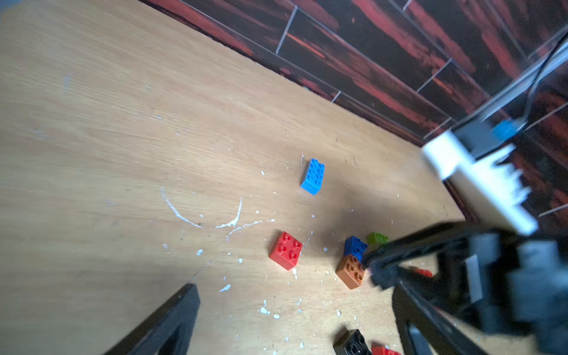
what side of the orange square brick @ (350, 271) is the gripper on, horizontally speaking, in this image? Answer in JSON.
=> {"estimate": "left"}
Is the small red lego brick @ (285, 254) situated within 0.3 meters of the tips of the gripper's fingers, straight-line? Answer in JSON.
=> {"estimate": true}
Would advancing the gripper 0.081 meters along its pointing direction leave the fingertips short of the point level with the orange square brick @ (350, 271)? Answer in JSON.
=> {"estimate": true}
